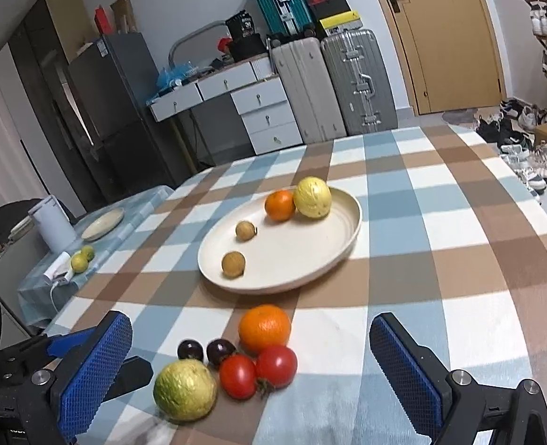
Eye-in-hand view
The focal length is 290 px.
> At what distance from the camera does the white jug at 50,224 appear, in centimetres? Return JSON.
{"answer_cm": 93.5}
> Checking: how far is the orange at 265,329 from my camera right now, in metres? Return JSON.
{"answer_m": 0.209}
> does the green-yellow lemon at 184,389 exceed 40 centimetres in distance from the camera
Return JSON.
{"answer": false}
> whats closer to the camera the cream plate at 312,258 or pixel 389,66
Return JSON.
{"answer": "cream plate at 312,258"}
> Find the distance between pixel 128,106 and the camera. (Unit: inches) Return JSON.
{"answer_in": 74.4}
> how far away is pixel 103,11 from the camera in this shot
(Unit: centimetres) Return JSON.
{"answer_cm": 171.3}
